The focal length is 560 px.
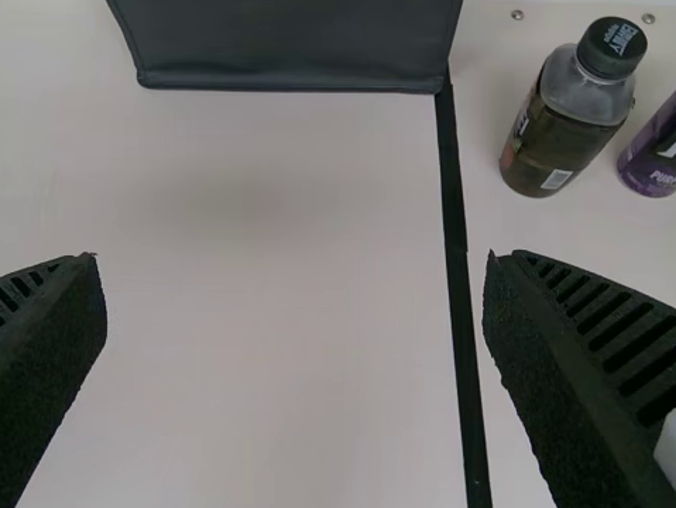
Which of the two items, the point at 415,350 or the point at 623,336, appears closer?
the point at 623,336

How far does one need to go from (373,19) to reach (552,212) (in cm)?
22.9

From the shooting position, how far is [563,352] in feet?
0.270

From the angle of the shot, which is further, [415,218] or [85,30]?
[85,30]

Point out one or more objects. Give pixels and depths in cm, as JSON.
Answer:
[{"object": "black strip", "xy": [457, 247], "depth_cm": 47.5}, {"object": "bottle", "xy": [569, 109], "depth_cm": 38.3}]

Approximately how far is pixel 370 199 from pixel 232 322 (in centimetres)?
15.9

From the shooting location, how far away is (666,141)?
17.17 inches

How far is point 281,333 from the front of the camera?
44.3 cm

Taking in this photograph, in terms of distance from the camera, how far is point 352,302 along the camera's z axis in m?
0.454

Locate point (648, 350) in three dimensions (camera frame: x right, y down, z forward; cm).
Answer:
(4.4, 1.4, 7.9)

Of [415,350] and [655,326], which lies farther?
[415,350]

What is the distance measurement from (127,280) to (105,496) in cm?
16.3

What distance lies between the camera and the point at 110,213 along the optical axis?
482 millimetres

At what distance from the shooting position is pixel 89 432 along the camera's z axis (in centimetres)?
41.3

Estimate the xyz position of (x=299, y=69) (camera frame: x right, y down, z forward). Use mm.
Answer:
(-36, -174, 518)

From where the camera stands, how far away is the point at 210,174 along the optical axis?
0.498 meters

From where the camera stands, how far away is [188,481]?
401 millimetres

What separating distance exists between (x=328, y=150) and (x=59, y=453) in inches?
12.87
